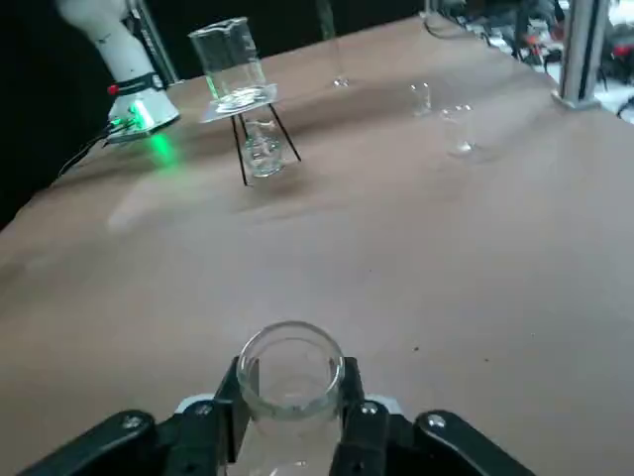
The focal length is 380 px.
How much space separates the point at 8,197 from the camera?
0.890 m

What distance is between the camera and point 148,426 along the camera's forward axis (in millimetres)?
101

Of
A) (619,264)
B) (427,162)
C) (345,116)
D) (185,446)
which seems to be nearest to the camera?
(185,446)

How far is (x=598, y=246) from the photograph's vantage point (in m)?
0.376

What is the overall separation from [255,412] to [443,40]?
4.288ft

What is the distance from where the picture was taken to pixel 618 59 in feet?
2.117

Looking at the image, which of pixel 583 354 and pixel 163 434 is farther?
pixel 583 354

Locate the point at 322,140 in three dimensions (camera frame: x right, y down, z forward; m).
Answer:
(0.008, -0.199, 0.768)

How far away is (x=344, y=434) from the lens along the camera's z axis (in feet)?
0.311

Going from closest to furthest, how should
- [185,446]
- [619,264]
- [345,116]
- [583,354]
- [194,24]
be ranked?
[185,446], [583,354], [619,264], [345,116], [194,24]

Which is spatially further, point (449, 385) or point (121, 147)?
point (121, 147)

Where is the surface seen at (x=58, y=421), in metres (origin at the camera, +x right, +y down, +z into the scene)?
(-0.252, 0.177, 0.369)

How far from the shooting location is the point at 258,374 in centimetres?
13.9

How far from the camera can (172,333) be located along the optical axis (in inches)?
16.87

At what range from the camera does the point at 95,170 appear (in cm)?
99.4

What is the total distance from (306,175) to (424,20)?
1.183 m

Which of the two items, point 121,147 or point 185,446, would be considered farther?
point 121,147

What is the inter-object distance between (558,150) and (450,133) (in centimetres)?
17.1

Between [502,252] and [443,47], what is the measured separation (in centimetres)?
92.7

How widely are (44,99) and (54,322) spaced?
0.820 meters

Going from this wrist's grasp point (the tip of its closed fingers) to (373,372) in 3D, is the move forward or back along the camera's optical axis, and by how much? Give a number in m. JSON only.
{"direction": "forward", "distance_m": 0.173}

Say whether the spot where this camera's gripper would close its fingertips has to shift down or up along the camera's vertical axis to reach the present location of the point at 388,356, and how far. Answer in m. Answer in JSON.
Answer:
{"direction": "down", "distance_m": 0.048}

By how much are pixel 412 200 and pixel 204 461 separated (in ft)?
1.560

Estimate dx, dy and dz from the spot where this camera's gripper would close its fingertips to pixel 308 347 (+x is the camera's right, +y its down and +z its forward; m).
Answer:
(0.005, -0.015, -0.014)

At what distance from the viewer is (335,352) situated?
0.456ft

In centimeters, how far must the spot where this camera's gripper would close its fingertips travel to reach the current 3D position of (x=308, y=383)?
1.6

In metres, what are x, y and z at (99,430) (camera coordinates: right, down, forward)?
(-0.057, 0.050, 0.098)
